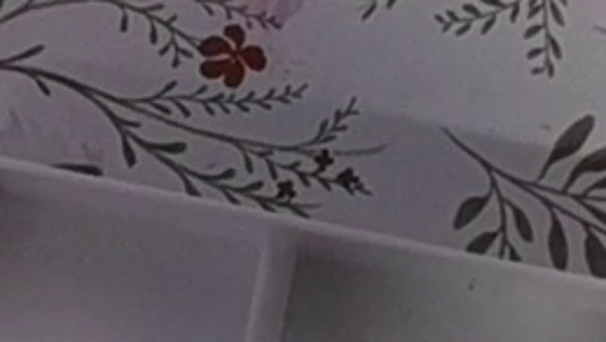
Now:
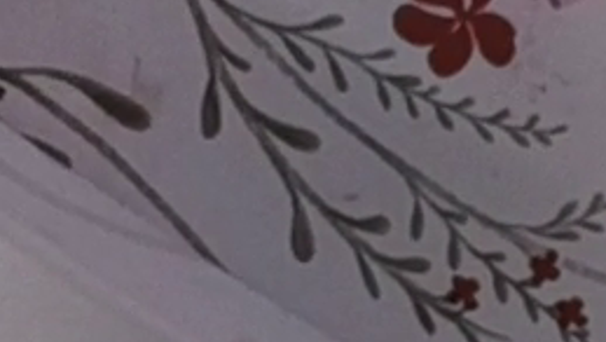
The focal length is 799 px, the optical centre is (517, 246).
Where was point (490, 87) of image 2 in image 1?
[260, 82]
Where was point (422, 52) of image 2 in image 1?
[220, 80]
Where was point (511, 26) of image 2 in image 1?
[260, 48]
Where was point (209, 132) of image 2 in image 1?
[131, 164]
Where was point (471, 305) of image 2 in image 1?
[292, 195]
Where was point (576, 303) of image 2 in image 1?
[349, 171]
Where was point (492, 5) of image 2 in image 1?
[246, 42]
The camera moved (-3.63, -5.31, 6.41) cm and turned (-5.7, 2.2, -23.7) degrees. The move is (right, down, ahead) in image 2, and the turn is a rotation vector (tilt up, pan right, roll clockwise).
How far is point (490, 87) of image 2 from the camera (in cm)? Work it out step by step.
Same point in image 1: (260, 82)
Lens distortion: too large to triangulate
Estimated depth: about 9.4 cm
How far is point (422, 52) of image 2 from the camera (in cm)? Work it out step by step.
Same point in image 1: (220, 80)
Lens distortion: too large to triangulate
Estimated depth: about 9.2 cm
